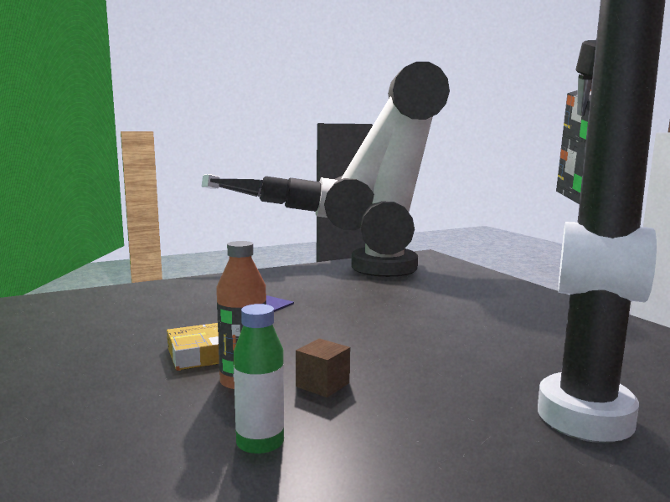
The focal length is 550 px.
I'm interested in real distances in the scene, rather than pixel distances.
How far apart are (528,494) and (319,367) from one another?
0.254 m

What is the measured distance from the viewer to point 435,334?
2.726ft

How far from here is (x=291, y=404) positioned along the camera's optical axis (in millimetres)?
617

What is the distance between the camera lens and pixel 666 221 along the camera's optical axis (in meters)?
2.444

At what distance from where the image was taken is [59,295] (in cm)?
99.2

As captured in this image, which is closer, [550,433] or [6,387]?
[550,433]

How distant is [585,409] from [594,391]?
0.022m

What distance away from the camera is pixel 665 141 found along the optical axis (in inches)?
95.09

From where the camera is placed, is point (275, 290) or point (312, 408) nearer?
point (312, 408)

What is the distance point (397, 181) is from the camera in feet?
3.695

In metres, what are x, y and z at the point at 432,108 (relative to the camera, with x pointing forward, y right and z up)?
(1.076, 0.189, 0.277)

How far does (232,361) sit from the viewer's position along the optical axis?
0.644m

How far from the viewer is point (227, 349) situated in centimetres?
64.3

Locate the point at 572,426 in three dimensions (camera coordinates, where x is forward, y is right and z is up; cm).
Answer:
(55.3, 23.7, -17.5)

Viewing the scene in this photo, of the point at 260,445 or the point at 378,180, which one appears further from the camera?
the point at 378,180

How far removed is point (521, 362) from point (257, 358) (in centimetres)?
39.5

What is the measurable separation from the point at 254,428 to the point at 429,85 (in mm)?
775

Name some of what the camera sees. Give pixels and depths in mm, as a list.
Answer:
- bottle (259, 382): 509 mm
- cube (322, 367): 629 mm
- box (193, 345): 706 mm
